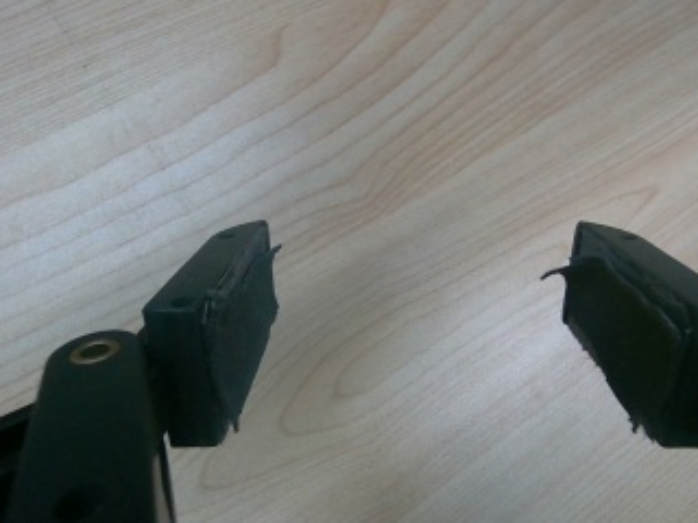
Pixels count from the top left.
**Question:** nearer the camera? the spot at pixel <123, 44> or the spot at pixel <208, 271>
**Answer:** Closer: the spot at pixel <208, 271>

**Question:** Where along the depth axis is the spot at pixel <330, 382>, counting from the camera?
**Answer:** The camera is 16.4 cm from the spot at pixel <330, 382>.

**Question:** How far into the scene is the spot at pixel <273, 208>, counting from the camera?
**Answer:** 17.4 cm or so.

**Question:** How far away does the spot at pixel <624, 428> sit from the point where this was shot?
**Answer:** Estimated at 16.8 cm.

**Question:** please estimate depth for the spot at pixel <550, 497>
**Answer:** About 16.2 cm.

**Question:** Determine whether the spot at pixel <448, 471> is located at a distance greater than 10 cm from the camera.
**Answer:** Yes

